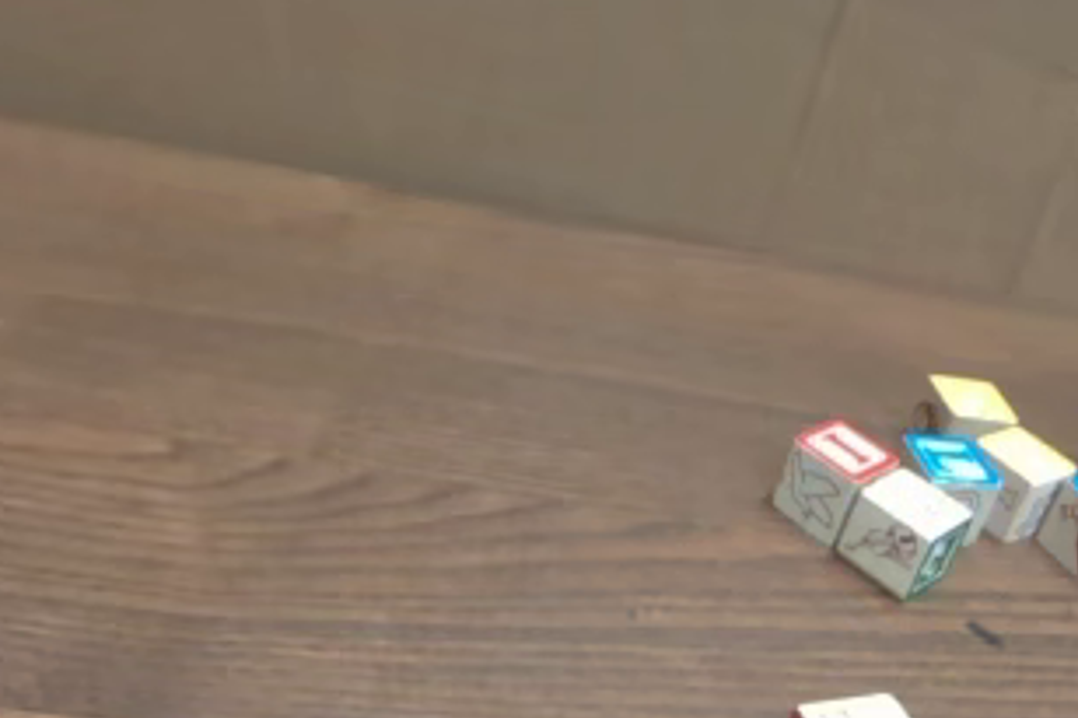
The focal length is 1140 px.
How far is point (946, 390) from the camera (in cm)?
46.8
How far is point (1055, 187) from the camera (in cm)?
61.8
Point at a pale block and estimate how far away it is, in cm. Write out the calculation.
Pixel: (1034, 467)
Edge pixels: (987, 518), (1038, 439)
Size in pixels = √((1038 - 987)² + (518 - 439)²) = 94 px
Real size ≈ 3.7 cm
Depth = focal length · real size / size in pixels = 1140 · 3.7 / 94 = 44.9 cm
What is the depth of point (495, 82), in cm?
58.8
